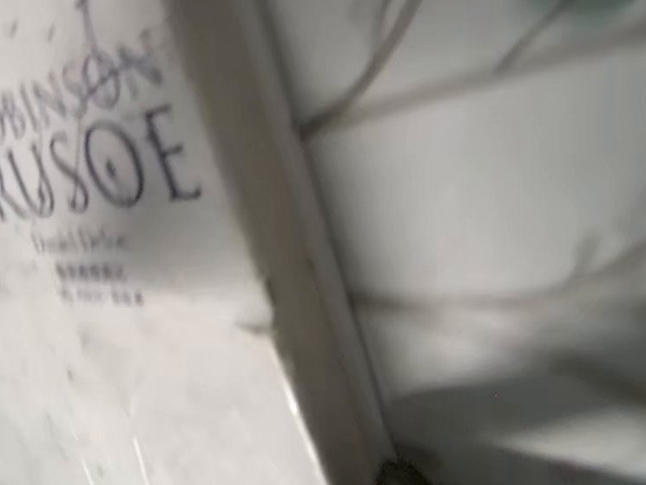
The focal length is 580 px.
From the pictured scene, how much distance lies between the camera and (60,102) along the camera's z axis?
0.082 meters

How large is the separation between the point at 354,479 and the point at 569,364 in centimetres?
3.6

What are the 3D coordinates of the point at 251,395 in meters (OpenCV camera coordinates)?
(-0.012, 0.021, 0.093)

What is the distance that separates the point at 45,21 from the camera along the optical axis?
7.6 cm

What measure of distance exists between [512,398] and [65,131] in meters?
0.074

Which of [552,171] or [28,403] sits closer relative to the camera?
[552,171]

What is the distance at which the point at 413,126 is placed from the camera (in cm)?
7.8

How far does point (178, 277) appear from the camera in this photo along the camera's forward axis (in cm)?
8.8

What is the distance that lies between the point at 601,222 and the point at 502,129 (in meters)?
0.014

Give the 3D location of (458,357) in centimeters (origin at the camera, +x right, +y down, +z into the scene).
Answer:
(1.8, 1.5, 9.2)

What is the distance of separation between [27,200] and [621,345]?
92 millimetres

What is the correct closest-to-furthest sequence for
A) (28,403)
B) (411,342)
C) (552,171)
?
1. (552,171)
2. (411,342)
3. (28,403)

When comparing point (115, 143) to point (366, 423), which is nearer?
point (115, 143)

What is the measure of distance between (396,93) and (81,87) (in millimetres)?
44

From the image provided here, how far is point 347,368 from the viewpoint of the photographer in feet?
0.318

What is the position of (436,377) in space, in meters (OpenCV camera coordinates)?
(0.015, 0.018, 0.096)

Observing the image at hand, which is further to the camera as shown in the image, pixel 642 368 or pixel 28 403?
pixel 28 403

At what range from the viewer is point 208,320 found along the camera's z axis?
0.089 m

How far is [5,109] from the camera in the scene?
3.55 inches

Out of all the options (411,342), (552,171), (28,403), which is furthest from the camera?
(28,403)

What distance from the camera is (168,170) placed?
78 millimetres

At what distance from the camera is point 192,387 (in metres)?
0.101
